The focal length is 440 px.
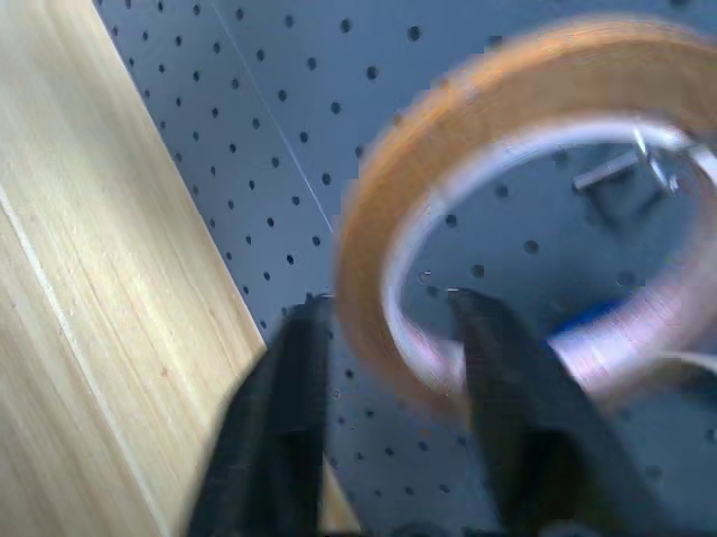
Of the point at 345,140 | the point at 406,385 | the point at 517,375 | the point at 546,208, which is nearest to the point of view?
the point at 517,375

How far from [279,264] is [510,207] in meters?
0.144

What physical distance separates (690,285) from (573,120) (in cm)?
6.5

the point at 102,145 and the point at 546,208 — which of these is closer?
the point at 546,208

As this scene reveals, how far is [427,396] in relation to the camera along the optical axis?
0.117 m

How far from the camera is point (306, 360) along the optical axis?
0.077 meters

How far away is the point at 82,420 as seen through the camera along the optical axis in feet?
0.690

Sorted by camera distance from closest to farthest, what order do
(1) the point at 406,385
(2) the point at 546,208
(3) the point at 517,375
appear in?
(3) the point at 517,375
(1) the point at 406,385
(2) the point at 546,208

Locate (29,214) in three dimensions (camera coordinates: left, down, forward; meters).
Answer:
(0.164, -0.028, 0.224)

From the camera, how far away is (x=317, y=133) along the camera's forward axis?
0.737ft

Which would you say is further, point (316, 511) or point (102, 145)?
point (102, 145)

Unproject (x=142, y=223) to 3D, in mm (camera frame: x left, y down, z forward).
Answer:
(122, -27, 258)

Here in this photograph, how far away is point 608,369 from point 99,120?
0.287 m

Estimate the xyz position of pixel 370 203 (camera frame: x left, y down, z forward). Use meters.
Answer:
(-0.004, -0.013, 0.088)

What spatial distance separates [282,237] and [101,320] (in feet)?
0.350

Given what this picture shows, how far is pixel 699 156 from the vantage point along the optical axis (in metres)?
0.091

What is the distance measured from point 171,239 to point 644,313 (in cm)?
23.8

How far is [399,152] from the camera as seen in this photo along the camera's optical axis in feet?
0.272

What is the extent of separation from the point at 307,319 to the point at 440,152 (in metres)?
0.041

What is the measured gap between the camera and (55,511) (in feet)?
0.630

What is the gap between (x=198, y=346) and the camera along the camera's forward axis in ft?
0.850

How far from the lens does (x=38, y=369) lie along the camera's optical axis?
0.672ft

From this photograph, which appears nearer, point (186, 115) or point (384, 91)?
point (384, 91)
